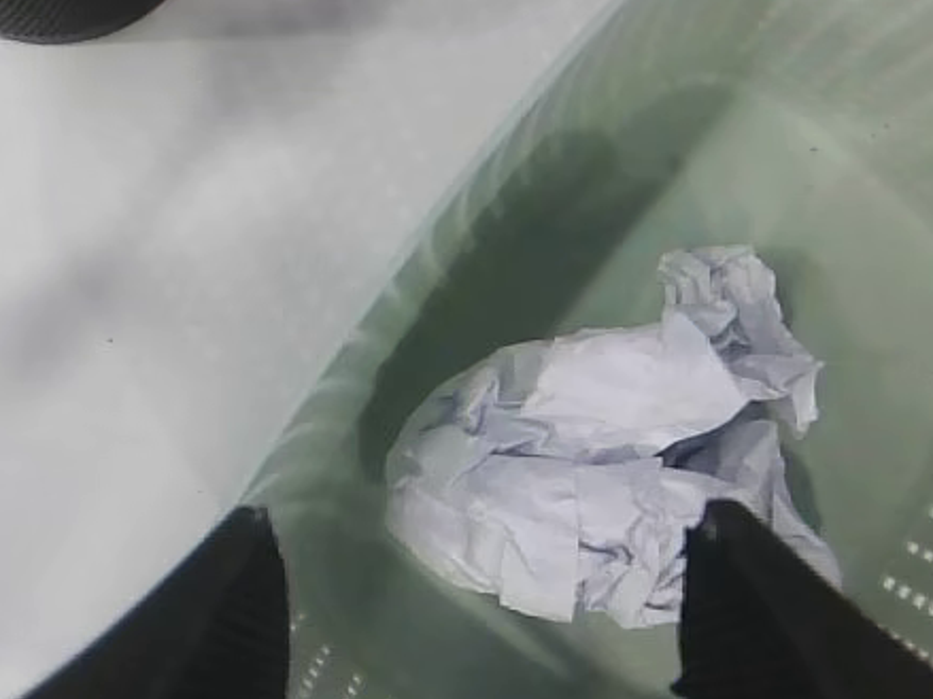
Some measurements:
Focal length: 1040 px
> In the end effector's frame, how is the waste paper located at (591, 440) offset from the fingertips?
right 0.025 meters, down 0.044 meters and forward 0.093 meters
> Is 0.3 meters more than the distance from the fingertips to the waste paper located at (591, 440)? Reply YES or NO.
YES
